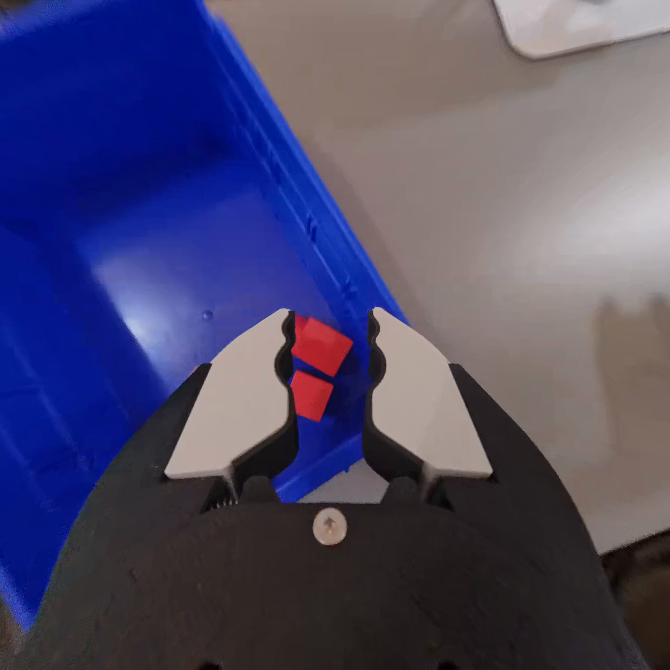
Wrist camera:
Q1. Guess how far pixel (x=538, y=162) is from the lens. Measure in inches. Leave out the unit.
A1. 10.8

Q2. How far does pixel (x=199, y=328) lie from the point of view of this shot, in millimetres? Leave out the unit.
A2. 231

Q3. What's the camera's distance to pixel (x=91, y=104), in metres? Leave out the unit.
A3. 0.178

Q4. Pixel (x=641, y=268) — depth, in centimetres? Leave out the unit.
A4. 27.6

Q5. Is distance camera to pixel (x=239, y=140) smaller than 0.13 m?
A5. No

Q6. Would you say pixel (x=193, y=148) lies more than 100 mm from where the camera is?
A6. Yes

